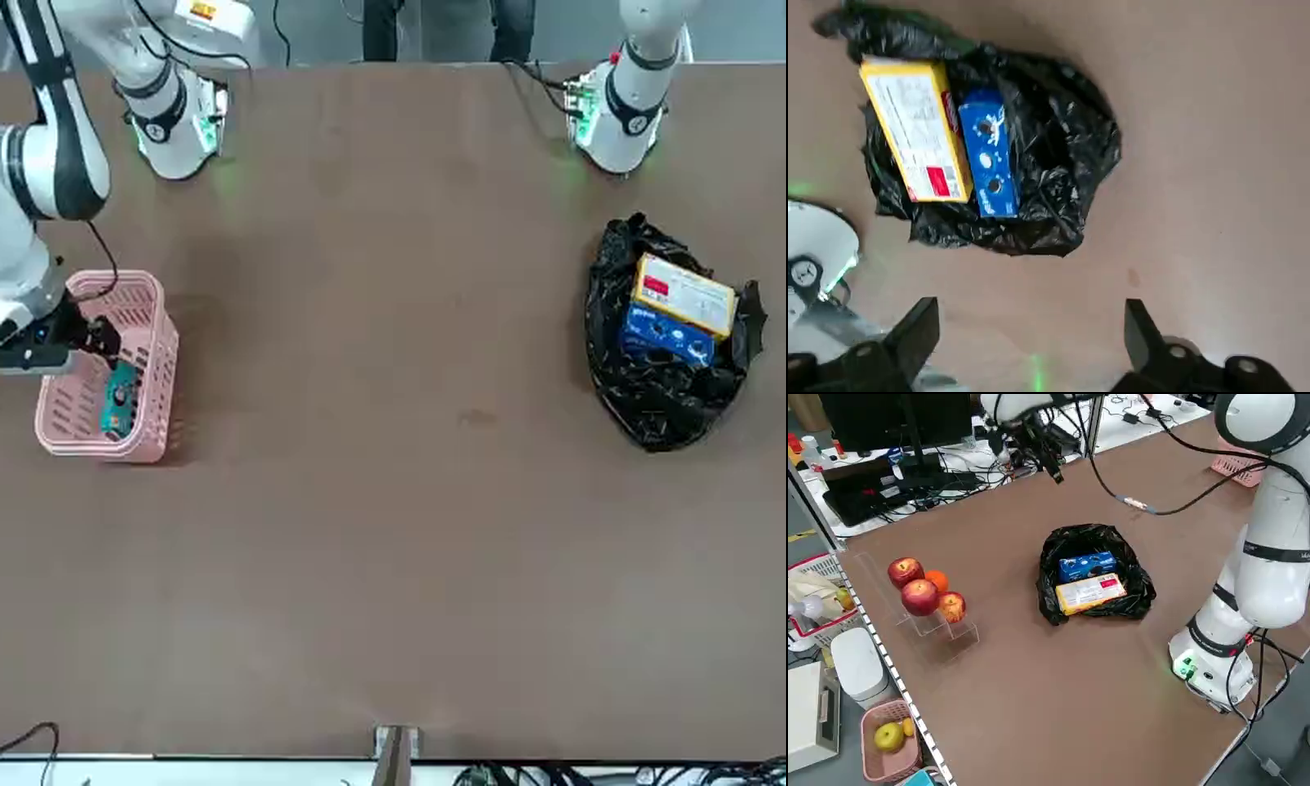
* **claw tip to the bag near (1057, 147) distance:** 22.7 cm
